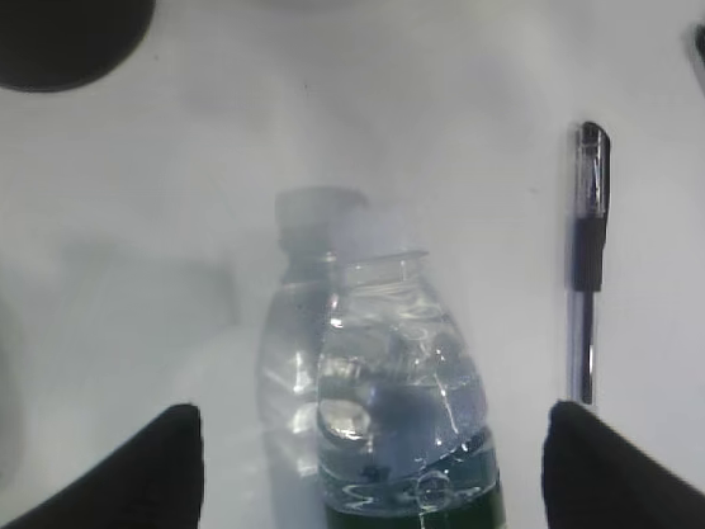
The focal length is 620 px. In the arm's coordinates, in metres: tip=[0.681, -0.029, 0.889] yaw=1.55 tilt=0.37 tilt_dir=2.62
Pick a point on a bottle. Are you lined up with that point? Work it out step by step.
Bottle: pixel (408, 468)
Going straight down, the gripper lands at: (313, 352)
Offset right in the picture ≈ 0.025 m
Offset up in the picture ≈ -0.028 m
Picture right, in the arm's axes = (cos(yaw), sin(yaw)) = (cos(1.55), sin(1.55)) = (0.021, 1.000)
Picture up, in the arm's axes = (-sin(yaw), cos(yaw)) = (-1.000, 0.021)
Move = offset right × picture right + offset up × picture up = 0.025 × (0.021, 1.000) + (-0.028) × (-1.000, 0.021) = (0.029, 0.024) m
New position = tip + move = (0.681, -0.029) + (0.029, 0.024) = (0.710, -0.005) m
Distance to move = √(0.029² + 0.024²) = 0.038 m
Lined up (within 0.02 m)? 0.038 ≥ 0.02, so no
